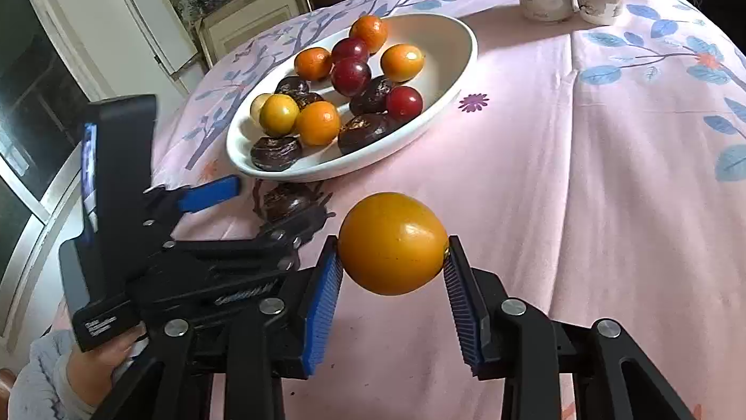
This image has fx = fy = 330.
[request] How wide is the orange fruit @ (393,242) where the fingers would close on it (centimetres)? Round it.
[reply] roughly 4 cm
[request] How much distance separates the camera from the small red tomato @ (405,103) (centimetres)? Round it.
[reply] Looks like 24 cm.
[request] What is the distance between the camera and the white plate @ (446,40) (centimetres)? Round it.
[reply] Around 31 cm.
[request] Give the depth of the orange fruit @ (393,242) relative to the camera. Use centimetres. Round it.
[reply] Depth: 10 cm.
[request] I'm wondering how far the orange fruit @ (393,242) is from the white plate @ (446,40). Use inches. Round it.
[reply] Estimated: 10 in.
